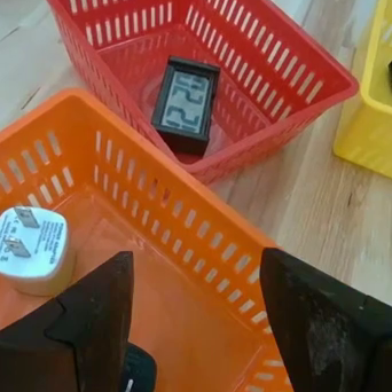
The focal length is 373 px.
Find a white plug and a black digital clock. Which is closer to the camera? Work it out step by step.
White plug: pixel (29, 250), depth ≈ 15.2 cm
Black digital clock: pixel (185, 103), depth ≈ 22.7 cm
Depths: 15.2 < 22.7
Closer: white plug
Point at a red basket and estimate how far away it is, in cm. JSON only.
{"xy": [280, 58], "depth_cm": 21.7}
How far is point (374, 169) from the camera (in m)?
0.227
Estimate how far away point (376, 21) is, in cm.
22.0
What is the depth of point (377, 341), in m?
0.058
